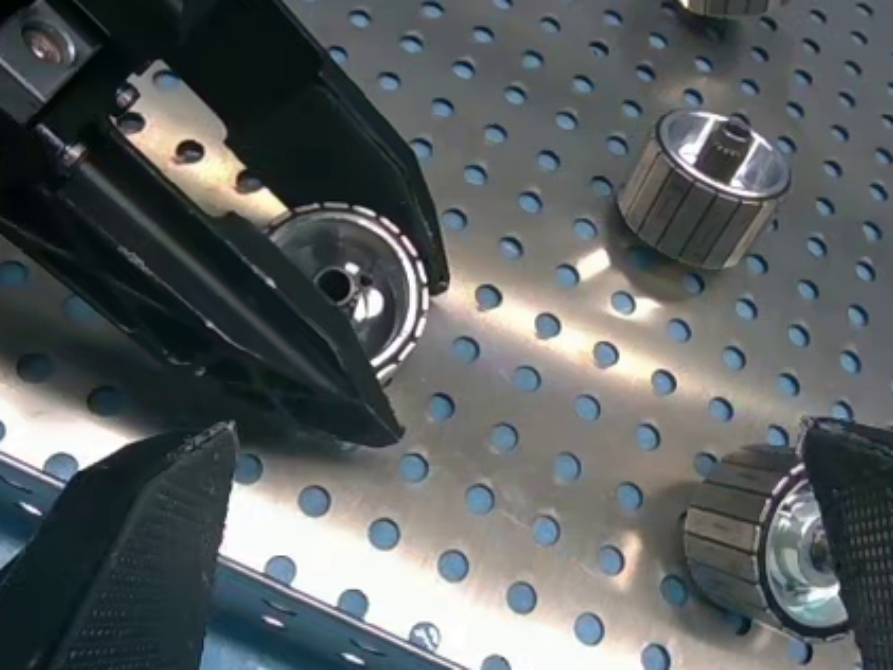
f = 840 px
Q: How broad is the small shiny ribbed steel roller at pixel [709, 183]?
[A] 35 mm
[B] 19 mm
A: A
